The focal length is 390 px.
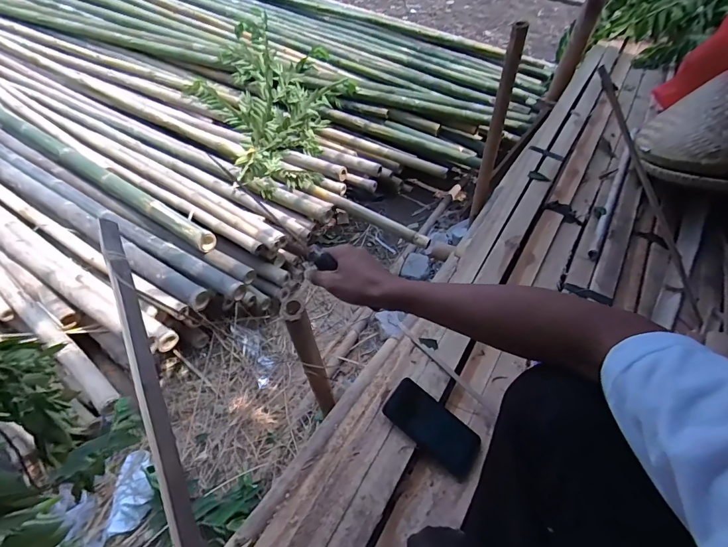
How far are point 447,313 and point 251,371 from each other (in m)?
1.306

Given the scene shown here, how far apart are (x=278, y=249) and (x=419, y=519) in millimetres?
1232

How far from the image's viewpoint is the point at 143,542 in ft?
3.850

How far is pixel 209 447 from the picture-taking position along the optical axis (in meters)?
1.353

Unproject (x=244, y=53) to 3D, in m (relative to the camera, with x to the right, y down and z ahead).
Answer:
(-0.742, -1.370, 2.419)

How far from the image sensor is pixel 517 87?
2535mm

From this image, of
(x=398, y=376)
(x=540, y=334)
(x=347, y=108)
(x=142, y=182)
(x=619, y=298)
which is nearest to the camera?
(x=540, y=334)

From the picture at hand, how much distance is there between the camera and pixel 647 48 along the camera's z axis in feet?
5.068

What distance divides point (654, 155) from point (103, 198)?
2.127m

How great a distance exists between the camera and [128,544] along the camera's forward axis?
45.70 inches

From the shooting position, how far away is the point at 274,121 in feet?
6.962

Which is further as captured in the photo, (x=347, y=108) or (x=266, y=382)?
(x=347, y=108)

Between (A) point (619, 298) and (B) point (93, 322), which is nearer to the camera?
(A) point (619, 298)

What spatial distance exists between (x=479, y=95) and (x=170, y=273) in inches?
71.90

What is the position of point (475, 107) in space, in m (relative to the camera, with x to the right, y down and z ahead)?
(0.585, -0.872, 2.044)

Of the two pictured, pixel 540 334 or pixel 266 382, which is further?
pixel 266 382

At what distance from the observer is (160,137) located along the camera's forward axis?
7.117 feet

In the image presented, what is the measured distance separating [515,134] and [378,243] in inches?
37.22

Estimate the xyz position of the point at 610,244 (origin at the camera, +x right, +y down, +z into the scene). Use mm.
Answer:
(601, -70, 945)

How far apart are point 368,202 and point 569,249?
1419mm

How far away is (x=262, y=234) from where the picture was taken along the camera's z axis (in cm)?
165.1

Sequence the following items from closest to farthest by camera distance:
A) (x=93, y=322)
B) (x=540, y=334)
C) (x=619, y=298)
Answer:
(x=540, y=334)
(x=619, y=298)
(x=93, y=322)

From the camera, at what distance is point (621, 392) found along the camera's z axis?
0.273m
